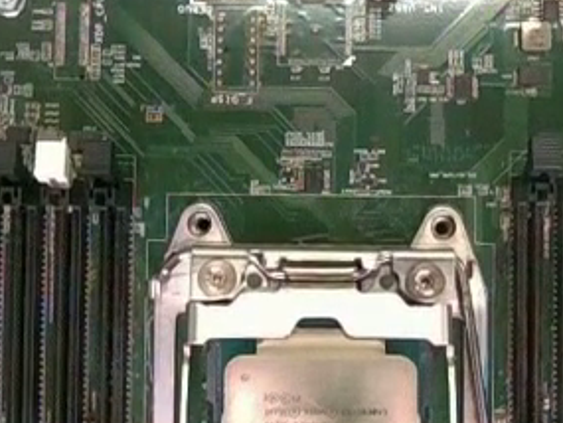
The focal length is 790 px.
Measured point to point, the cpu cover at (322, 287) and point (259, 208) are 0.024 meters apart.
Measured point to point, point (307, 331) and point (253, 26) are 0.071 meters apart.
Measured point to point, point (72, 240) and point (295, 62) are 0.065 meters apart.
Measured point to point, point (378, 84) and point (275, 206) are 0.037 meters apart.
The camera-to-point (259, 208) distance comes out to 0.181 meters.
